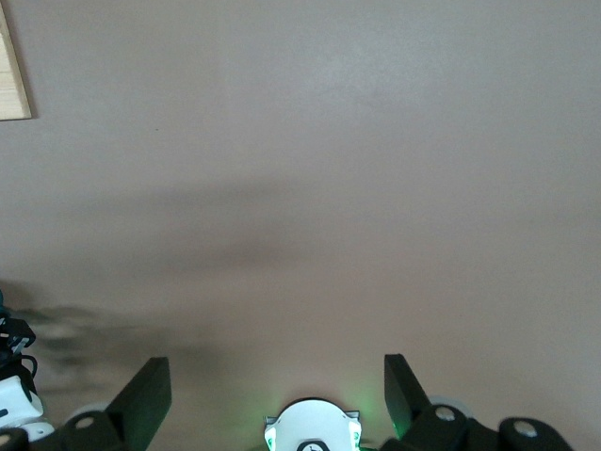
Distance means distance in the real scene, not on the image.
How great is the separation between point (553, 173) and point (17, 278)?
0.911 metres

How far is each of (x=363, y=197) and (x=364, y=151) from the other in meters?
0.074

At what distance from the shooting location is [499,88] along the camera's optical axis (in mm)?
546

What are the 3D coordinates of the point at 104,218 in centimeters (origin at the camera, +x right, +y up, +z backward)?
(-32.1, 1.1, -59.4)

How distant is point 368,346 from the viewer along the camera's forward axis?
667 millimetres

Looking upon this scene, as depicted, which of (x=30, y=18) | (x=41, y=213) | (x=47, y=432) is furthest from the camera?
(x=41, y=213)

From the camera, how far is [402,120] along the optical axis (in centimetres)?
55.8

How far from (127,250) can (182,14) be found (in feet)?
1.231

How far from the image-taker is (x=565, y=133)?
56.5cm

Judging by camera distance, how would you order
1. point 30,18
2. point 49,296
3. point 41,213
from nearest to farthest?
1. point 30,18
2. point 41,213
3. point 49,296

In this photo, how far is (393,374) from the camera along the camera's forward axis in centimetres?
13.2

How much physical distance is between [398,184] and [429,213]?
72 millimetres

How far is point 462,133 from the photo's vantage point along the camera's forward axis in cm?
56.4

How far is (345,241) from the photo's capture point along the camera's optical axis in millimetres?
610

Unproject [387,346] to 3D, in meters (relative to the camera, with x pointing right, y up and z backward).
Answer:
(0.160, -0.224, -0.668)

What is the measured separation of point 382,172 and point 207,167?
10.90 inches

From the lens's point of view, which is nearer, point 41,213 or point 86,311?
point 41,213

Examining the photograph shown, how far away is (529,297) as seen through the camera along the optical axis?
2.112ft

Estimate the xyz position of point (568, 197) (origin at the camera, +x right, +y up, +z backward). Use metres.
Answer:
(0.443, 0.047, -0.594)

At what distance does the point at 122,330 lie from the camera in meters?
0.650

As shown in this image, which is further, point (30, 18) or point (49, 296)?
point (49, 296)

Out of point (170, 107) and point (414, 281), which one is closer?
point (170, 107)

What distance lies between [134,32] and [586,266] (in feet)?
2.703
